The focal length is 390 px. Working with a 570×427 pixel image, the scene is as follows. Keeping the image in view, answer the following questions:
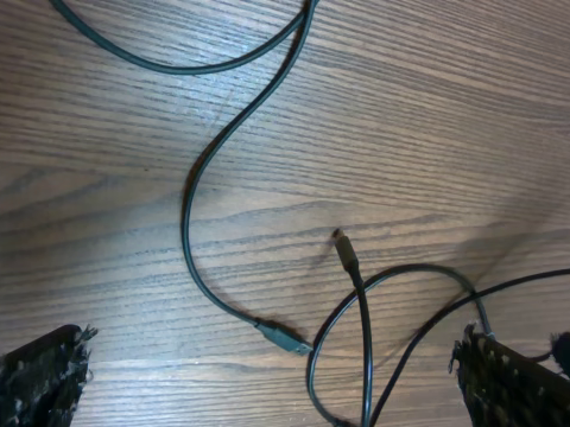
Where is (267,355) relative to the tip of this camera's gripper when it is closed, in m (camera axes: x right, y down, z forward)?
(-0.010, 0.070, 0.187)

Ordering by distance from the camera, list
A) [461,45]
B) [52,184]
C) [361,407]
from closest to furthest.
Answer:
[52,184], [461,45], [361,407]

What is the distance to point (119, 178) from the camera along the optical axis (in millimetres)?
207

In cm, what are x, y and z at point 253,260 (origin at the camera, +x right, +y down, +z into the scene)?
(-2.1, 3.1, 25.3)

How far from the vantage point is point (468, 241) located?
31.8 cm

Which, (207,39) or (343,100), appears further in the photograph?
(343,100)

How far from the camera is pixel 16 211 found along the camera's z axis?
195 mm

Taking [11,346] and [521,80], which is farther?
[521,80]

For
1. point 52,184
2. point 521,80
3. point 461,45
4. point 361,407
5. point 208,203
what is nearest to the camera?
point 52,184

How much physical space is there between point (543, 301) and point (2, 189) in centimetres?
45.3

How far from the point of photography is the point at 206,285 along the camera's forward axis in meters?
0.25

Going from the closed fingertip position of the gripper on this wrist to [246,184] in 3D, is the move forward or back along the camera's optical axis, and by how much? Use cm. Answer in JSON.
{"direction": "forward", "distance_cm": 13.9}

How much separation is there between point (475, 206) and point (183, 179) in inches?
8.97

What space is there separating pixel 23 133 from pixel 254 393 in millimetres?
229

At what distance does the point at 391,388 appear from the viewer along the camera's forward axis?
34.3 centimetres

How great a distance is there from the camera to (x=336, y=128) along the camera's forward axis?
0.800 feet

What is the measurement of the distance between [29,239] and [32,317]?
1.88 inches

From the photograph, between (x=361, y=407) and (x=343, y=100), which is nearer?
(x=343, y=100)

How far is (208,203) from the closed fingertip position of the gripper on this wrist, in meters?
0.15

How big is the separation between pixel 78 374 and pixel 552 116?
1.179ft

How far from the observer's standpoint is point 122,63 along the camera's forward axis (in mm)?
191

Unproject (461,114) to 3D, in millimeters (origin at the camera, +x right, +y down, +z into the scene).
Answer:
(125, -70, 275)

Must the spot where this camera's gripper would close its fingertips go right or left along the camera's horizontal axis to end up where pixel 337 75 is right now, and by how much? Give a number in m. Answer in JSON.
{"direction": "right", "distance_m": 0.034}

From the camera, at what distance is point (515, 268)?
1.150 feet

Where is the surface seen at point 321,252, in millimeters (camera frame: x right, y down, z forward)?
(25, 27, 269)

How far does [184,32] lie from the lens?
0.645 feet

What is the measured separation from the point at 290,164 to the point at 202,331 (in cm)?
12.5
